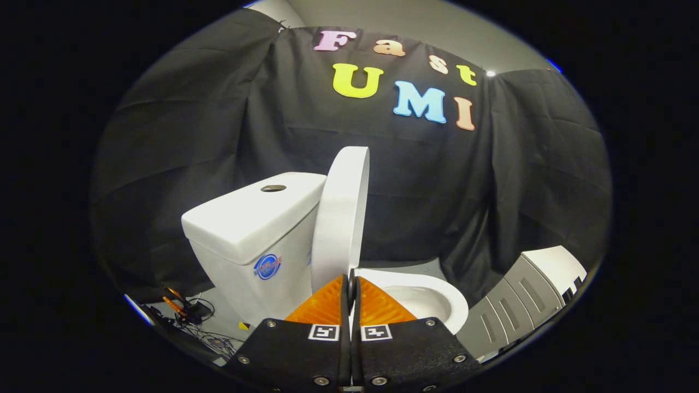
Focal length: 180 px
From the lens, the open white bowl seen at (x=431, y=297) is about 46.1 cm away.
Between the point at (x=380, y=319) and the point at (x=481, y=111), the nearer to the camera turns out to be the point at (x=380, y=319).
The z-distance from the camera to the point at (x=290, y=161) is 99.0 cm.
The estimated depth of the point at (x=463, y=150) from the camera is 104.6 cm.
